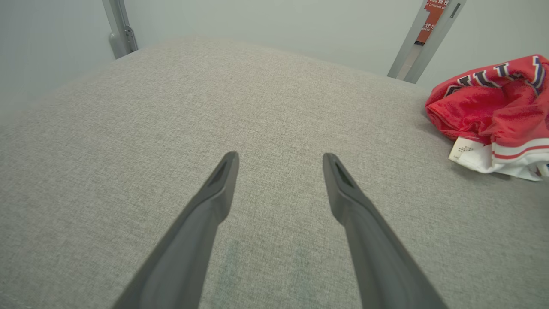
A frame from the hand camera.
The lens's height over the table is 16cm.
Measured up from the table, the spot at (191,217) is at 9cm.
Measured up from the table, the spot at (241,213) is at 0cm.
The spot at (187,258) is 9cm above the table.
